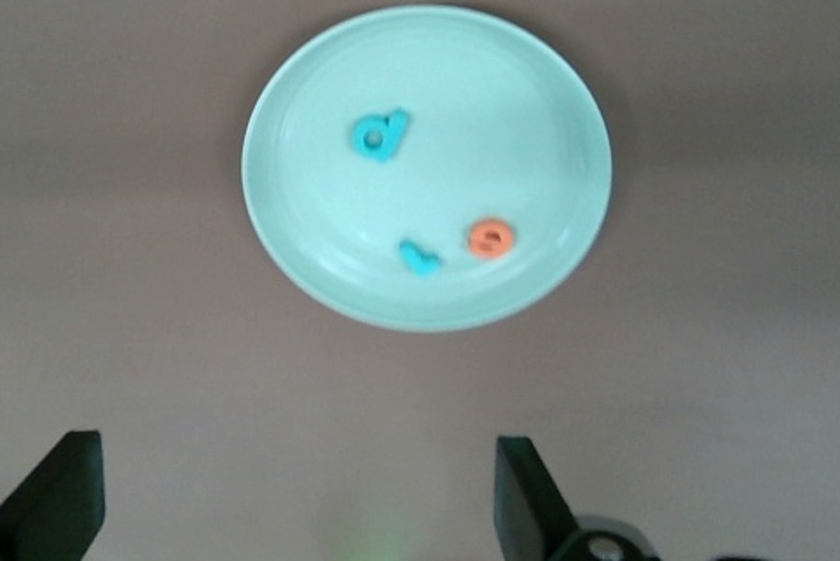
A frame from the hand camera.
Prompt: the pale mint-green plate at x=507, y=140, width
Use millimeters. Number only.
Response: 195

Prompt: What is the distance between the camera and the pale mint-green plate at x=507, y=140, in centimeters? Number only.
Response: 37.1

